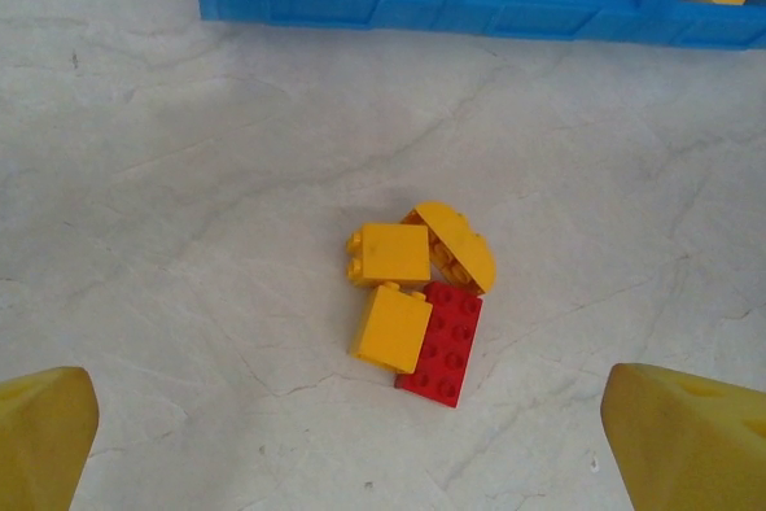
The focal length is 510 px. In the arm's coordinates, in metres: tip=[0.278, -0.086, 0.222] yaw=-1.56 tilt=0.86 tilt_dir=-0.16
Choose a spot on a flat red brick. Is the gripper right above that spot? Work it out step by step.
Flat red brick: at (442, 345)
Going straight down, the gripper lands at: (274, 403)
Gap right in the image: about 0.090 m
Gap up in the image: about 0.030 m
Image right, in the arm's axes = (cos(yaw), sin(yaw)) = (cos(-1.56), sin(-1.56)) = (0.011, -1.000)
Image up, in the arm's axes = (-sin(yaw), cos(yaw)) = (1.000, 0.011)
Move = gap right * image right + gap up * image up = 0.090 * (0.011, -1.000) + 0.030 * (1.000, 0.011) = (0.031, -0.090) m
Target = tip + move = (0.278, -0.086) + (0.031, -0.090) = (0.309, -0.176) m
Length of the move = sqrt(0.031^2 + (-0.090)^2) = 0.095 m
Lined up (within 0.02 m)? 0.095 >= 0.02, so no
